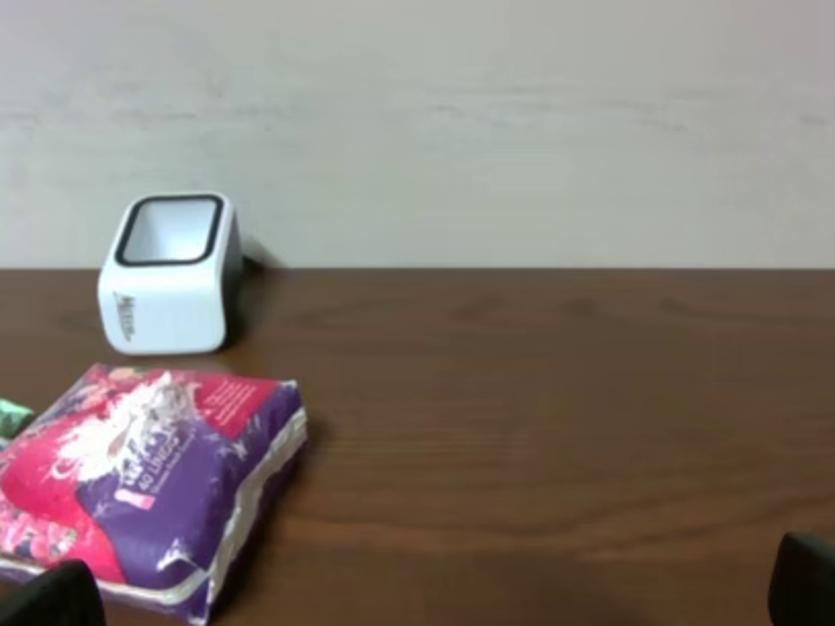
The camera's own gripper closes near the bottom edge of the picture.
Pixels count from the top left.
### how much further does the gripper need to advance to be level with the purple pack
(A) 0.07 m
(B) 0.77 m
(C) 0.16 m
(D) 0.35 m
C

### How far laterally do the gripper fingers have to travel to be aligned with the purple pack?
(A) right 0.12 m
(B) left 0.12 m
B

